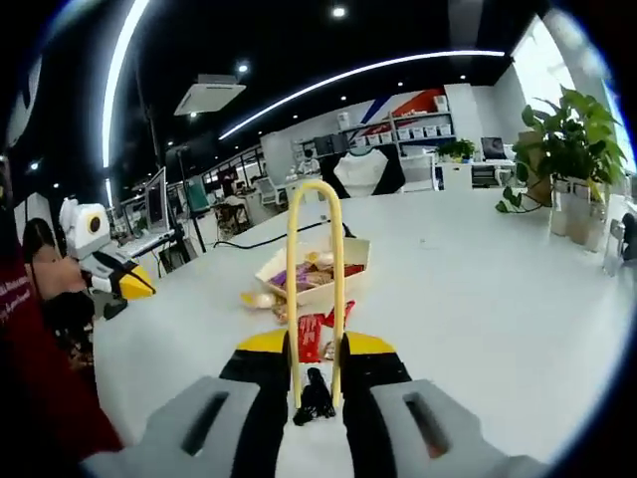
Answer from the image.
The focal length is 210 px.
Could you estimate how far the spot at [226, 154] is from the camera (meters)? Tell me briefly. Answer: The spot at [226, 154] sits 5.102m from the camera.
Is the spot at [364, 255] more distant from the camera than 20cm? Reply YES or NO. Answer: YES
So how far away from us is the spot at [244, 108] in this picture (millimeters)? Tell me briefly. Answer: In this image, the depth of the spot at [244, 108] is roughly 3851mm.
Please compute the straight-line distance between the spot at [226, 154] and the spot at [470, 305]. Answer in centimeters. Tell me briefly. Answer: The distance separating the spot at [226, 154] and the spot at [470, 305] is roughly 605.7cm.
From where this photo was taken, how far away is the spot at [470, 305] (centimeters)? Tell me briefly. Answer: The estimated depth of the spot at [470, 305] from the camera is 20.2cm.
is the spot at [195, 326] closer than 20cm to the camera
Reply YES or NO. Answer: NO
